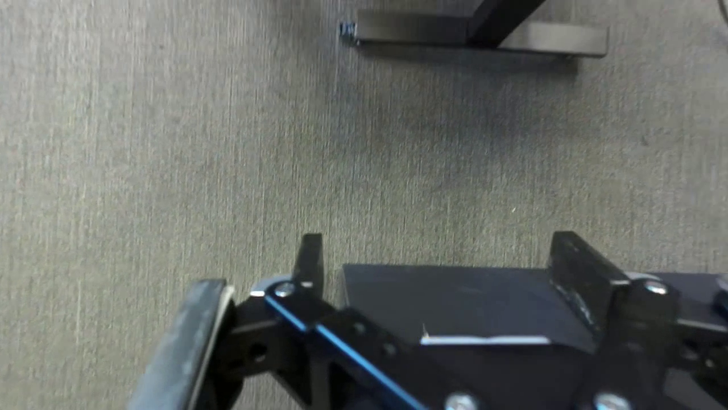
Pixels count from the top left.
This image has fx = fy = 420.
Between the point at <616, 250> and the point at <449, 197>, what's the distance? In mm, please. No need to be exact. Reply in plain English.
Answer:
Looks like 476mm.
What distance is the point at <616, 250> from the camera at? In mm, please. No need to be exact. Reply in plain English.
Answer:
1119mm, roughly.
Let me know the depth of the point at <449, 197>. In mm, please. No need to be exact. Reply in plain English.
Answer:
Its depth is about 1098mm.
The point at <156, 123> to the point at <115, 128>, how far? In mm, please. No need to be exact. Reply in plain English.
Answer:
100mm or so.
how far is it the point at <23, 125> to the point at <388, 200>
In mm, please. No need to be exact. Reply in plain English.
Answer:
Around 930mm.
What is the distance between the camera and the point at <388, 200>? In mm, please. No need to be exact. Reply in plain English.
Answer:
About 1090mm.
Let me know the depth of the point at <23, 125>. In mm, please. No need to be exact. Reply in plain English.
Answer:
Around 1036mm.
